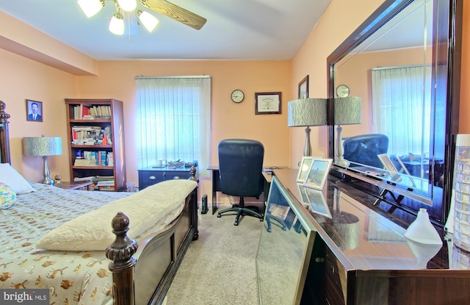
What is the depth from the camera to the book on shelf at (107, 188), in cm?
348.4
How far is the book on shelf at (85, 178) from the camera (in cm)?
339.3
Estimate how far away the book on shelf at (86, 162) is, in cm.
351.8
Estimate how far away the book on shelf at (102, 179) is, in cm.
351.1
